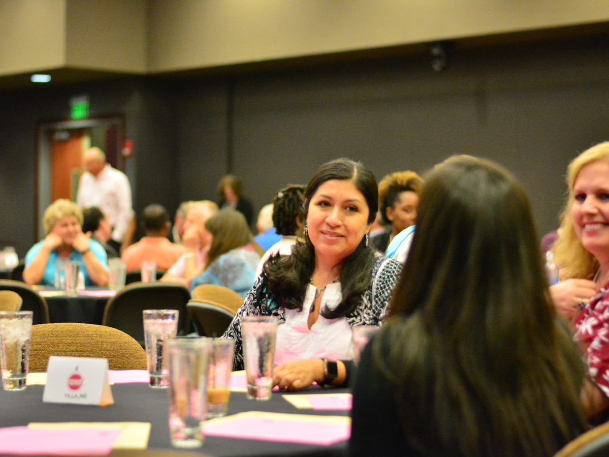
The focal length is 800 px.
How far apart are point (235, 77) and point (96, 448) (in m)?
9.08

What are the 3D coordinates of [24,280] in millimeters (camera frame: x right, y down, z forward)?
(-2145, 401, 6109)

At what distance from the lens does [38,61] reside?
9.62 meters

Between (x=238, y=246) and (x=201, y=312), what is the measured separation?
1.46m

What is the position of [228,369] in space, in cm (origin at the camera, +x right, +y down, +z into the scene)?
(-15, 28, 158)

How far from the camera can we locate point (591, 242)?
2112 millimetres

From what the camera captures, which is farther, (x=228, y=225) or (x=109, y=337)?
(x=228, y=225)

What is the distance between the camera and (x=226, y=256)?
4869 millimetres

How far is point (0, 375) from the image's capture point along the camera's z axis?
2134 millimetres

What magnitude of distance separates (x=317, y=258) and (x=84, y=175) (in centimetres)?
810

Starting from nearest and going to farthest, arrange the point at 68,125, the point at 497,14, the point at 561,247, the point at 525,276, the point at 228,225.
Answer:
the point at 525,276 → the point at 561,247 → the point at 228,225 → the point at 497,14 → the point at 68,125

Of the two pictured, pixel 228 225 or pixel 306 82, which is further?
pixel 306 82

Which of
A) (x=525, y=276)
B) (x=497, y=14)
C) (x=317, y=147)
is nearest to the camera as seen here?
(x=525, y=276)

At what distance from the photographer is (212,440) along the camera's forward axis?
1.38 metres

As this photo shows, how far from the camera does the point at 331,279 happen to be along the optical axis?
2.56m

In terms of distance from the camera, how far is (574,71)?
779cm

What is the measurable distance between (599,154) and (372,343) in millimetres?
1102

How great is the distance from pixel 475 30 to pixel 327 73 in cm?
211

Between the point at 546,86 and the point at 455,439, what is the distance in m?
7.26

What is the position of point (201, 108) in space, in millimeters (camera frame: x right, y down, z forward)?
(-1332, -1555, 10307)

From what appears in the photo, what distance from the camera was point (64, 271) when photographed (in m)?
5.51

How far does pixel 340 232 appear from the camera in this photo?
2.51 m
